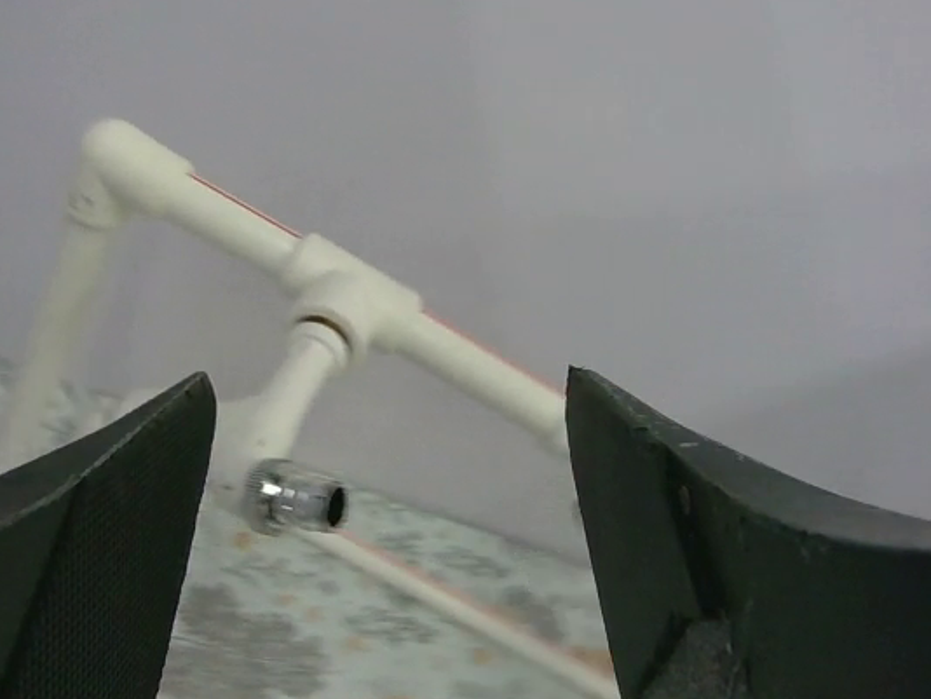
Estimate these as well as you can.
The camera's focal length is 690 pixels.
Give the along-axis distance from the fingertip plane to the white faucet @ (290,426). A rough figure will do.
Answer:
4 centimetres
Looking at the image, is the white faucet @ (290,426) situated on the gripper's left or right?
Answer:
left
